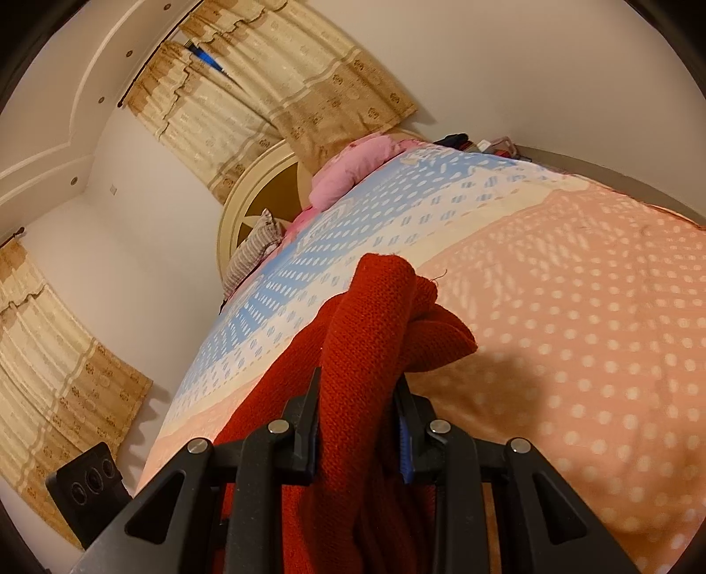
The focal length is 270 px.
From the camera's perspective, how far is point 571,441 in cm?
11.7

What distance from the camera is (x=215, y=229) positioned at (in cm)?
190.0

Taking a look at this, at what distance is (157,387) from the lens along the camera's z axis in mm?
1639

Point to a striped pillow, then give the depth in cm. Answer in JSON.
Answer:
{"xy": [255, 252], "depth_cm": 168.0}

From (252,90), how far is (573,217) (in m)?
1.89

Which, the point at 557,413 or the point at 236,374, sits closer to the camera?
the point at 557,413

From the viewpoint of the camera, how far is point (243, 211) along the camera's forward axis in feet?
5.88

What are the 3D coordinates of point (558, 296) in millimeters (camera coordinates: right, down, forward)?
(180, -9, 195)

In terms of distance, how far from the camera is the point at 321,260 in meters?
0.75

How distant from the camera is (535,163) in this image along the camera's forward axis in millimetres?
1357

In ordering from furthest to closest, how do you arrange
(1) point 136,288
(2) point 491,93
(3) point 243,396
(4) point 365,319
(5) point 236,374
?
(1) point 136,288 → (2) point 491,93 → (5) point 236,374 → (3) point 243,396 → (4) point 365,319

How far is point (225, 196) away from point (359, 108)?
112.1 centimetres

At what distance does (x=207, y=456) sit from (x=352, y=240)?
2.135ft

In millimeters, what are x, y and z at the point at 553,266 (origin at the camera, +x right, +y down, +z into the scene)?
(198, -39, 222)

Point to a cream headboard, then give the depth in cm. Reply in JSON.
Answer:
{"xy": [264, 185], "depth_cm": 168.3}

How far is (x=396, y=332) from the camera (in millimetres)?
99

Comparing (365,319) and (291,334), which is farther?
(291,334)

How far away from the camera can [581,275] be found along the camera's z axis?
18.9cm

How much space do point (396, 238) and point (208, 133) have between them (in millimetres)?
1826
